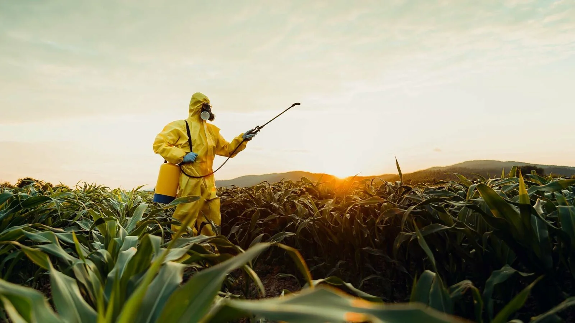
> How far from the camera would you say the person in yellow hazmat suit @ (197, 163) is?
14.5 feet or so.
